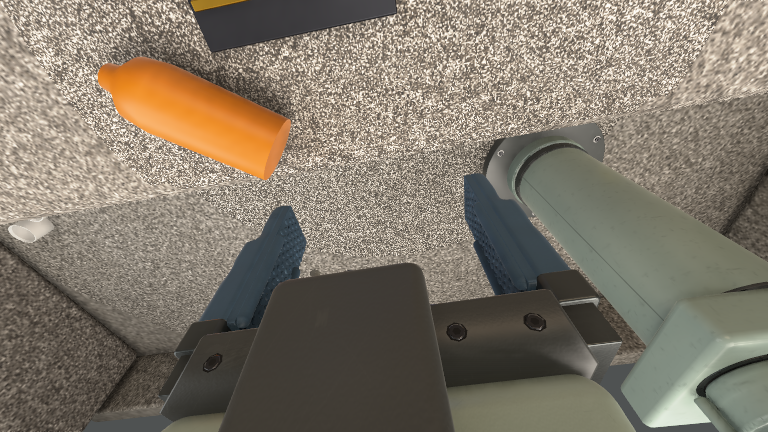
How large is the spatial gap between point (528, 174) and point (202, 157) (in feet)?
3.423

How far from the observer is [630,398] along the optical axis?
645 mm

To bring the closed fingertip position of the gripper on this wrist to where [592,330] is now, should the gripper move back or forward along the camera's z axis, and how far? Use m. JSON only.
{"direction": "back", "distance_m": 0.089}

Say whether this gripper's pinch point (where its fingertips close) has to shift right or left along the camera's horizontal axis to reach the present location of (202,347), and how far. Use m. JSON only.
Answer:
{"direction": "left", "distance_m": 0.046}

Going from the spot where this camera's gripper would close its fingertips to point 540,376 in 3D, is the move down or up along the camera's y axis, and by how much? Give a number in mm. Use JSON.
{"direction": "down", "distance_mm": 35}

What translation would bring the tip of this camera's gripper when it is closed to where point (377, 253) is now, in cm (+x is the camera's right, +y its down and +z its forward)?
(-3.2, 20.0, 130.1)

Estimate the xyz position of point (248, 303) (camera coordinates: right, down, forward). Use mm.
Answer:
(-48, 31, 99)

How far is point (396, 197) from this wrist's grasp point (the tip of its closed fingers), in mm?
1116

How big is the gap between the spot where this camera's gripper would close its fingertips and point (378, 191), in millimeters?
1097

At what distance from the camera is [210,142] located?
0.250m

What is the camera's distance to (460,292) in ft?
5.419

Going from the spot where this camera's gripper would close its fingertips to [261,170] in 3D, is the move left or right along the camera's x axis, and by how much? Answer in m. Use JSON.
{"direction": "left", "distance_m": 0.116}

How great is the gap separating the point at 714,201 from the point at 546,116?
1.735 meters

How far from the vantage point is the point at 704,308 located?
0.468m

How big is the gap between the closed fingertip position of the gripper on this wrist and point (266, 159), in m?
0.156

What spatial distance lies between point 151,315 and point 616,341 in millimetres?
2272

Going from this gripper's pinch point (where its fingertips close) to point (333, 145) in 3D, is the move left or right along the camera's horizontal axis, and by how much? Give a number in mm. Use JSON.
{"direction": "left", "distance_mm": 56}

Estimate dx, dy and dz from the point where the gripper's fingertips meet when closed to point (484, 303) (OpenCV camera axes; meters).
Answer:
(0.028, 0.025, -0.088)

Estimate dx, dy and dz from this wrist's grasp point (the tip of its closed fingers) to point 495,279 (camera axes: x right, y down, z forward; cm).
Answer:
(4.9, 2.9, -4.3)

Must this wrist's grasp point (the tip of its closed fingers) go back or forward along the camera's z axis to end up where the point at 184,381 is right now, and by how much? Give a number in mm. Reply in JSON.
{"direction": "back", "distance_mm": 91}
